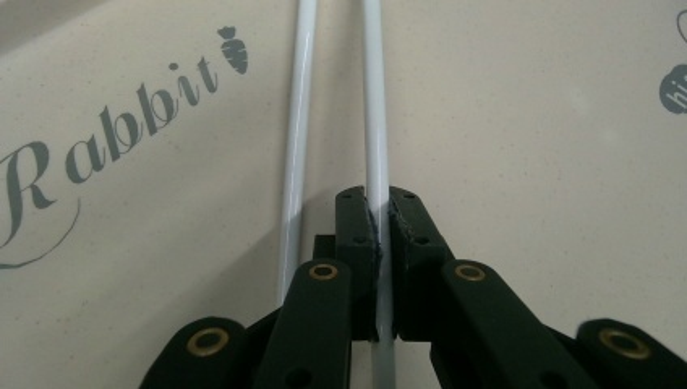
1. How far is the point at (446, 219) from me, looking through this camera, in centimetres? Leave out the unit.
12.3
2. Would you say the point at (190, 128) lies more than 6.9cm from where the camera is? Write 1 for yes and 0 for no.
1
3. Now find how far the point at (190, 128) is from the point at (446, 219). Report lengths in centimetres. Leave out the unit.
9.3
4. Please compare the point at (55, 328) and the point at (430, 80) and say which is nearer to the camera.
point at (55, 328)
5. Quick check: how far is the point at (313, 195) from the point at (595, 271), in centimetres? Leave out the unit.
10.5
